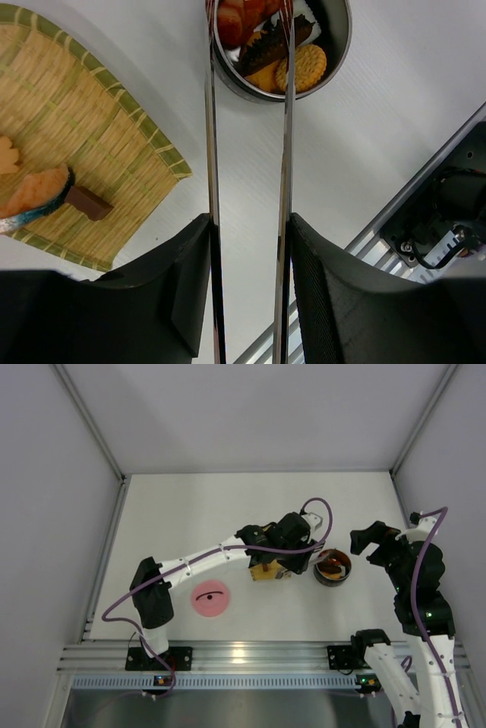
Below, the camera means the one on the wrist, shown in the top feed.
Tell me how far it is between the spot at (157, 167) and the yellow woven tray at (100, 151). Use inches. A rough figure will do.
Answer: 2 in
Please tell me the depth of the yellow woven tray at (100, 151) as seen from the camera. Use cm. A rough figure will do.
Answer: 27 cm
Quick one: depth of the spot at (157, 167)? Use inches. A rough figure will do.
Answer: 11 in
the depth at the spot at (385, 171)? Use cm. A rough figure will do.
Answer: 35 cm
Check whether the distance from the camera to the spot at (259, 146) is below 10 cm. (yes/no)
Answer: no
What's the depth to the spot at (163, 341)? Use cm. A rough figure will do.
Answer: 7 cm
